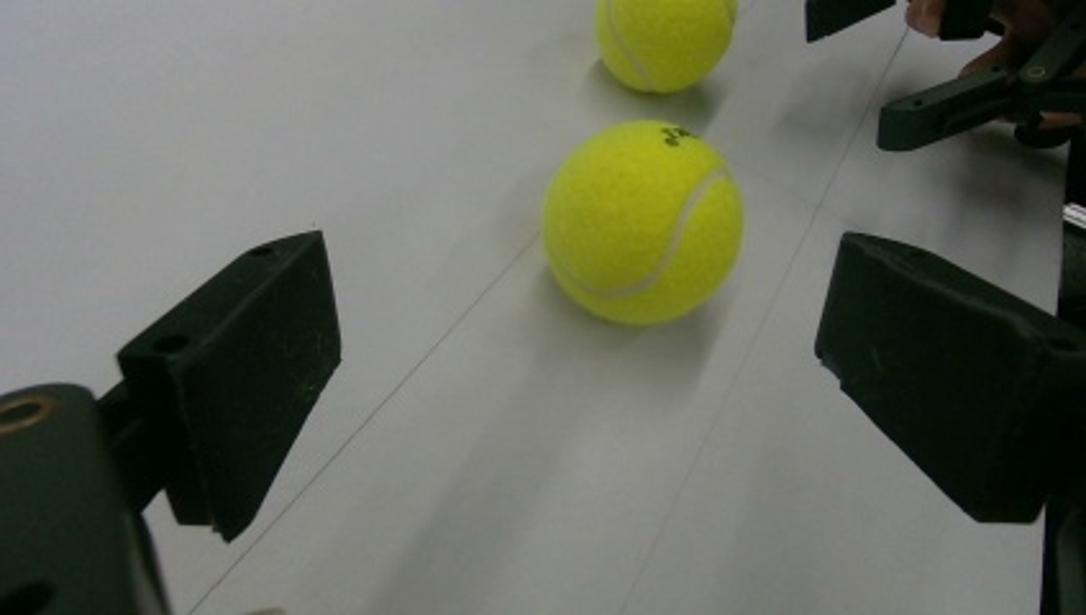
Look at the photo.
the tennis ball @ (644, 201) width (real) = 2.4 in.
